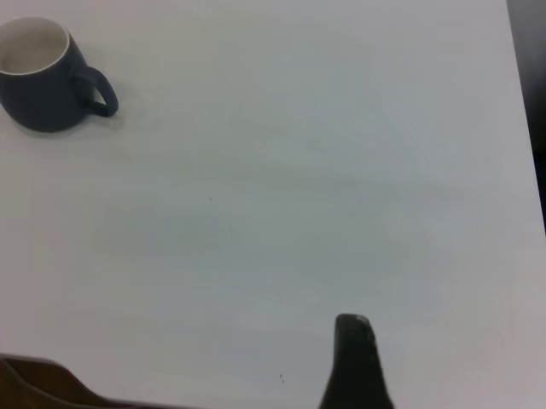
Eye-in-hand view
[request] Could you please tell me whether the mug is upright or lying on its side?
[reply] The mug is standing upright.
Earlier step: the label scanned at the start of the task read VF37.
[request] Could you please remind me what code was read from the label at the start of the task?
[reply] The label read VF37.
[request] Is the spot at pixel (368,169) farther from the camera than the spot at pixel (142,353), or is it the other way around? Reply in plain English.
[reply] Between the spot at pixel (368,169) and the spot at pixel (142,353), the one lying at greater depth is the spot at pixel (368,169).
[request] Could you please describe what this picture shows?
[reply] A dark mug with a pale interior sits near the top left corner of a mostly bare, light-coloured table, with a dark gripper finger visible at the bottom edge.
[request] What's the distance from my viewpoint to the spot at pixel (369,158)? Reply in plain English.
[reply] The depth of the spot at pixel (369,158) is 55.7cm.
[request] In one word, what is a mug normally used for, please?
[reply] Drinking
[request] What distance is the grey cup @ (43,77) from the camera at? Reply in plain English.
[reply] From the viewpoint of this photo, the grey cup @ (43,77) is 48.6cm away.
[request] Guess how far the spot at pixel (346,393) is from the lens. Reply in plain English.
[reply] From the viewpoint of this photo, the spot at pixel (346,393) is 9.2cm away.
